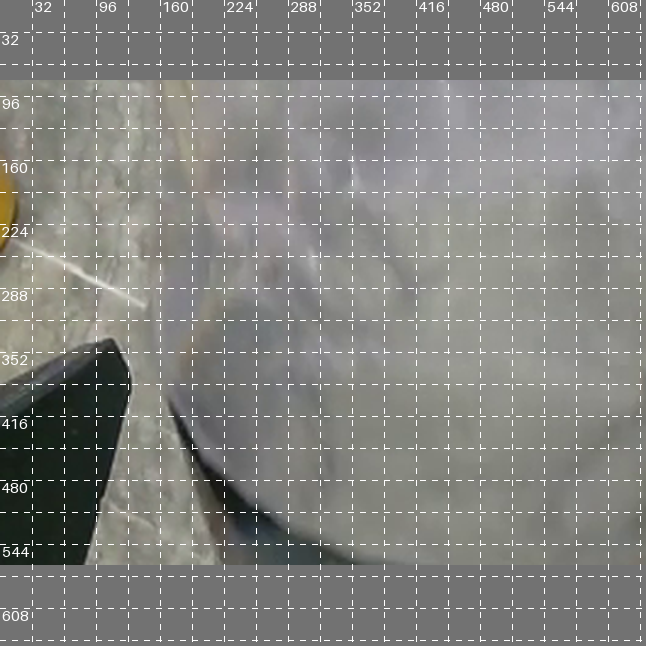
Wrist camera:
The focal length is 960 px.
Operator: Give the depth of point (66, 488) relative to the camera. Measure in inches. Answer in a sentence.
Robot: The photo places point (66, 488) at a depth of 5.2 inches.
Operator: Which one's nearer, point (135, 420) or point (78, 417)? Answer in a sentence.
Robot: Between point (135, 420) and point (78, 417), the one that comes first in depth is point (78, 417).
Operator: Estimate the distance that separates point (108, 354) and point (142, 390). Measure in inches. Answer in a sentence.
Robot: The distance from point (108, 354) to point (142, 390) is 10.3 inches.
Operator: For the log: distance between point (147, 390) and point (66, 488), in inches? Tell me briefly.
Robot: Straight-line distance, point (147, 390) to point (66, 488): 10.8 inches.
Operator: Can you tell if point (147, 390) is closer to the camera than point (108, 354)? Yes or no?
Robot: no
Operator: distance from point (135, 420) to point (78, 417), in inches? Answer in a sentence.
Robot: A string stretched from point (135, 420) to point (78, 417) would measure 10.5 inches.
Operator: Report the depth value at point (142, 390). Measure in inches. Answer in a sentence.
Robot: From the lens, point (142, 390) is about 15.9 inches away.
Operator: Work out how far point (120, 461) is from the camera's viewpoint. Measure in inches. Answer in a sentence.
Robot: The distance between the lens and point (120, 461) is 15.5 inches.
